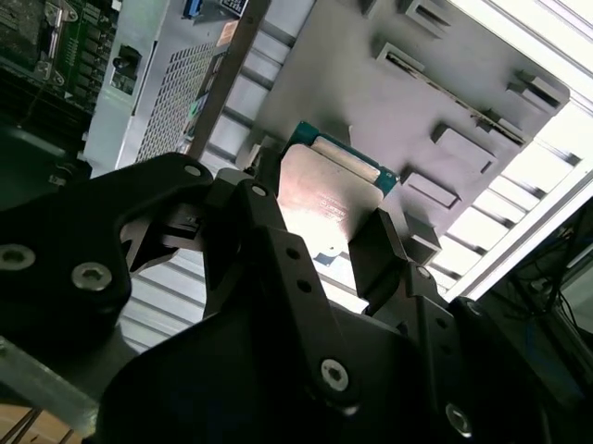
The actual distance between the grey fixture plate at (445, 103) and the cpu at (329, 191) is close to 21.5 centimetres.
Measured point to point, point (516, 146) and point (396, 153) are 9.7 centimetres apart.
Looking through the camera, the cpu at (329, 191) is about 14.9 centimetres away.
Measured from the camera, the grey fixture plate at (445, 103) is 30.9 centimetres away.
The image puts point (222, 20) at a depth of 23.7 centimetres.
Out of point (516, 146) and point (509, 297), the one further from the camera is point (509, 297).
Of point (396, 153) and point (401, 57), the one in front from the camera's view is point (401, 57).
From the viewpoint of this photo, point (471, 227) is 37.4 centimetres away.
